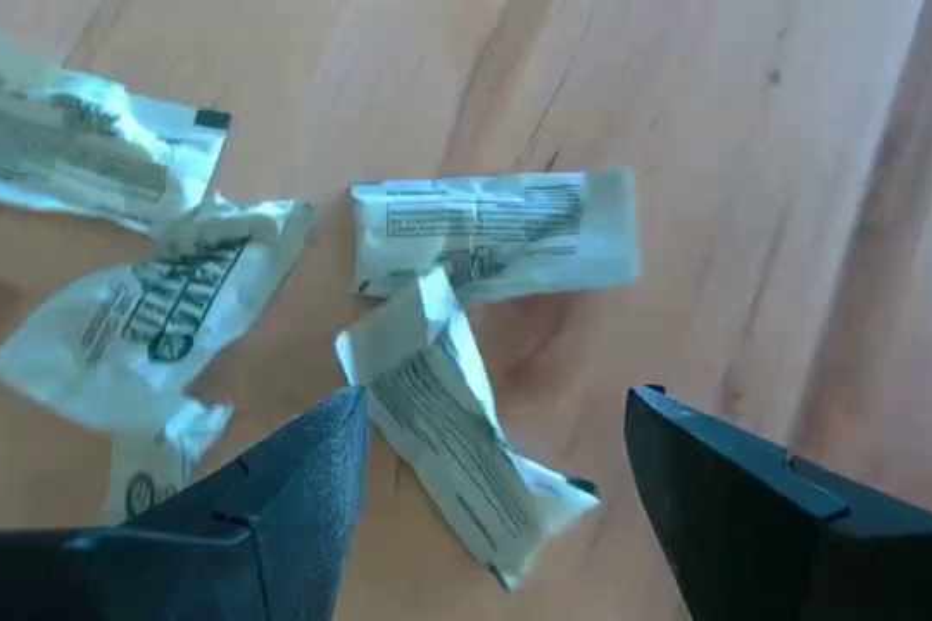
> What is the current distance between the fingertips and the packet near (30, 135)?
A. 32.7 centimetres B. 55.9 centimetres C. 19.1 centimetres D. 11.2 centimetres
D
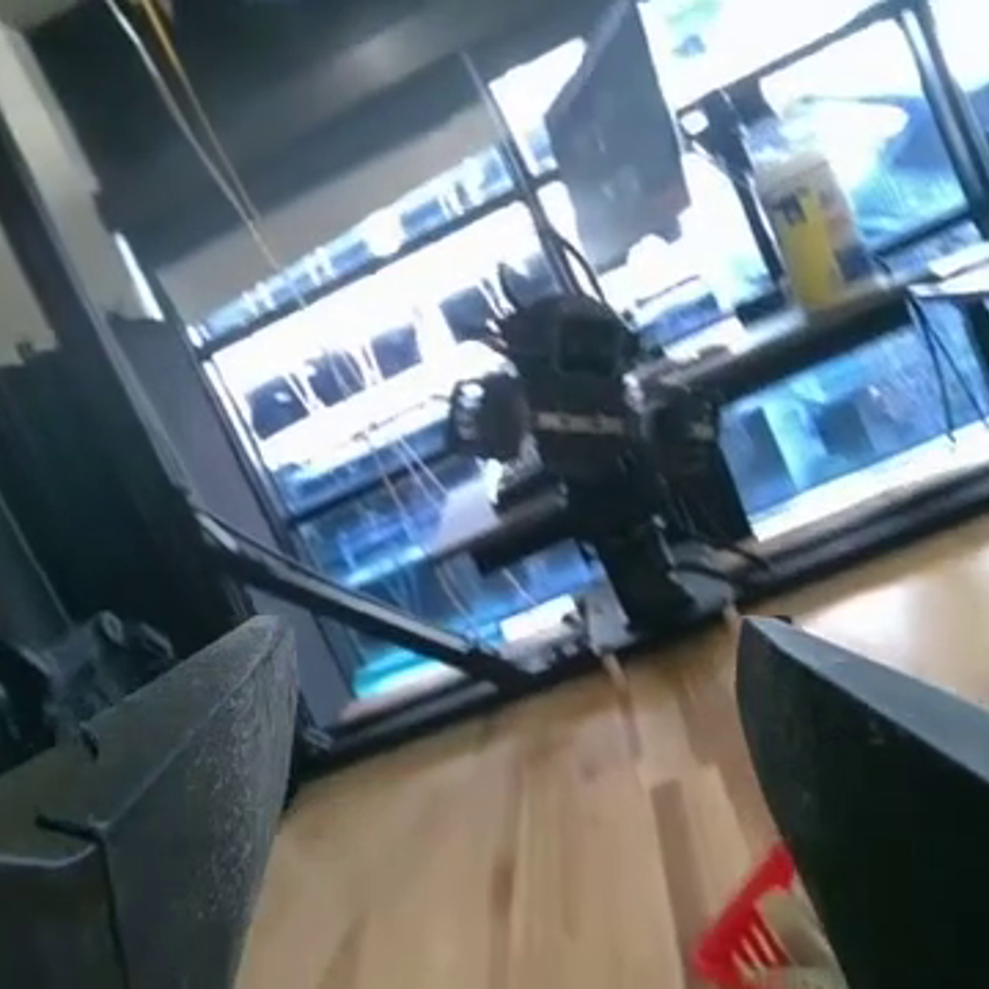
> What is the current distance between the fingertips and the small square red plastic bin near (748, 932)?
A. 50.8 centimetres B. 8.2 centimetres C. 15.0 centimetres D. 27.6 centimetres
D
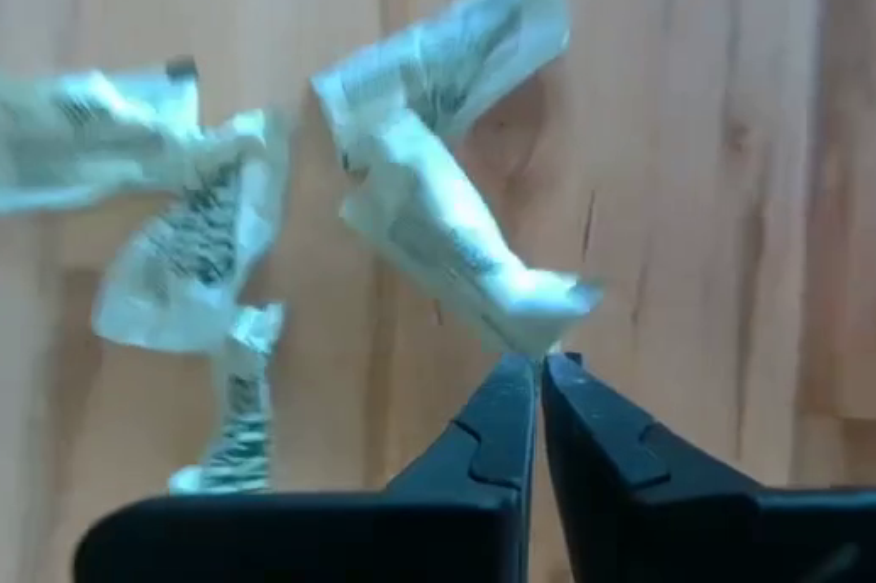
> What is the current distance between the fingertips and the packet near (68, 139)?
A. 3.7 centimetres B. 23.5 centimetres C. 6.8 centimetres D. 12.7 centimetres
D
